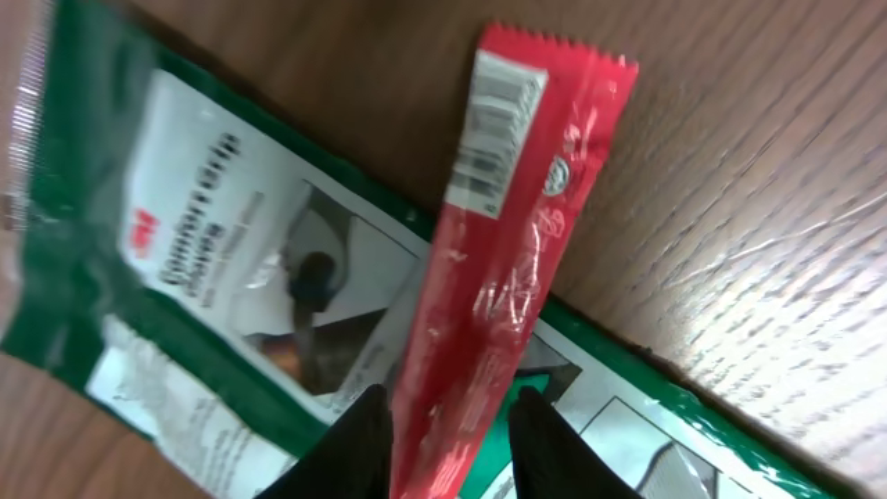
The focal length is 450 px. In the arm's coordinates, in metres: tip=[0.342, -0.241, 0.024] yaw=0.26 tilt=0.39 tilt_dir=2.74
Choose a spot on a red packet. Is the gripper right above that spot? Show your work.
Red packet: pixel (549, 88)
Going straight down, the gripper lands at: (453, 390)
Offset right in the picture ~ 0.017 m
Offset up in the picture ~ 0.066 m
Picture right, in the arm's axes = (cos(yaw), sin(yaw)) = (cos(0.26), sin(0.26)) = (0.966, 0.257)
Picture up, in the arm's axes = (-sin(yaw), cos(yaw)) = (-0.257, 0.966)
Move = offset right * picture right + offset up * picture up = 0.017 * (0.966, 0.257) + 0.066 * (-0.257, 0.966) = (-0.001, 0.068) m
New position = tip + move = (0.342, -0.241) + (-0.001, 0.068) = (0.341, -0.173) m
Distance to move = sqrt((-0.001)**2 + 0.068**2) = 0.068 m
Lined up (within 0.02 m)? 0.068 >= 0.02, so no
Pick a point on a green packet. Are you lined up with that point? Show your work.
Green packet: pixel (186, 205)
Going straight down, the gripper lands at: (453, 390)
Offset right in the picture ~ -0.079 m
Offset up in the picture ~ 0.038 m
Picture right, in the arm's axes = (cos(yaw), sin(yaw)) = (cos(0.26), sin(0.26)) = (0.966, 0.257)
Picture up, in the arm's axes = (-sin(yaw), cos(yaw)) = (-0.257, 0.966)
Move = offset right * picture right + offset up * picture up = -0.079 * (0.966, 0.257) + 0.038 * (-0.257, 0.966) = (-0.086, 0.016) m
New position = tip + move = (0.342, -0.241) + (-0.086, 0.016) = (0.256, -0.225) m
Distance to move = sqrt((-0.086)**2 + 0.016**2) = 0.087 m
Lined up (within 0.02 m)? 0.087 >= 0.02, so no
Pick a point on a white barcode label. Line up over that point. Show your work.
White barcode label: pixel (506, 82)
Going straight down, the gripper lands at: (453, 390)
Offset right in the picture ~ 0.009 m
Offset up in the picture ~ 0.067 m
Picture right, in the arm's axes = (cos(yaw), sin(yaw)) = (cos(0.26), sin(0.26)) = (0.966, 0.257)
Picture up, in the arm's axes = (-sin(yaw), cos(yaw)) = (-0.257, 0.966)
Move = offset right * picture right + offset up * picture up = 0.009 * (0.966, 0.257) + 0.067 * (-0.257, 0.966) = (-0.009, 0.067) m
New position = tip + move = (0.342, -0.241) + (-0.009, 0.067) = (0.333, -0.174) m
Distance to move = sqrt((-0.009)**2 + 0.067**2) = 0.068 m
Lined up before the move (within 0.02 m)? 0.068 >= 0.02, so no
